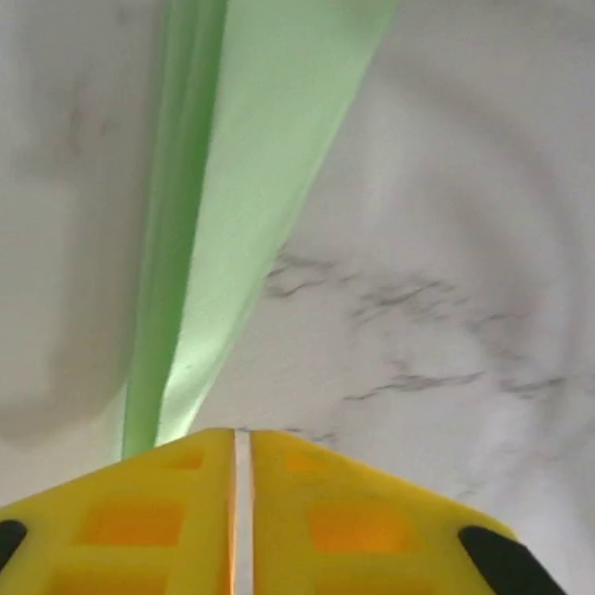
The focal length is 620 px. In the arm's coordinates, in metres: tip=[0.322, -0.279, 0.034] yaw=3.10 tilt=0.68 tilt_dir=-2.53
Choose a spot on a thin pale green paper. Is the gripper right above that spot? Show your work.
Thin pale green paper: pixel (268, 47)
Spot straight below the gripper: (171, 412)
Offset right in the image ~ 0.020 m
Offset up in the image ~ 0.070 m
Image right, in the arm's axes = (cos(yaw), sin(yaw)) = (cos(3.10), sin(3.10)) = (-0.999, 0.042)
Image up, in the arm's axes = (-sin(yaw), cos(yaw)) = (-0.042, -0.999)
Move = offset right * image right + offset up * image up = 0.020 * (-0.999, 0.042) + 0.070 * (-0.042, -0.999) = (-0.023, -0.069) m
New position = tip + move = (0.322, -0.279) + (-0.023, -0.069) = (0.299, -0.348) m
Length of the move = sqrt((-0.023)**2 + (-0.069)**2) = 0.073 m
Lined up (within 0.02 m)? 0.073 >= 0.02, so no
